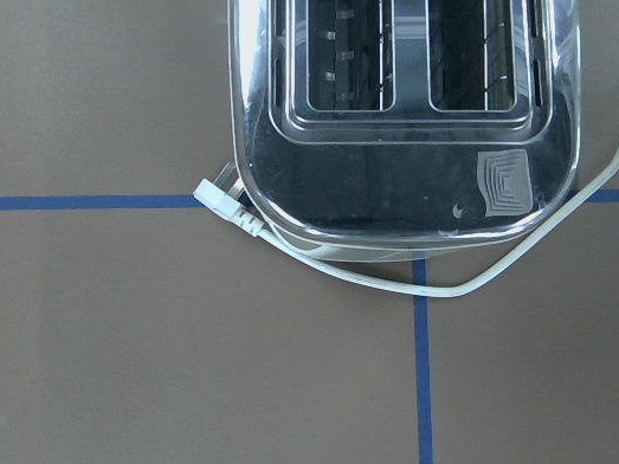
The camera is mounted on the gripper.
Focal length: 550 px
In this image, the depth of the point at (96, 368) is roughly 40.8 centimeters.
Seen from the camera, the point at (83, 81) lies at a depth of 42.8 centimeters.
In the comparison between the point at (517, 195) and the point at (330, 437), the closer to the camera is the point at (517, 195).
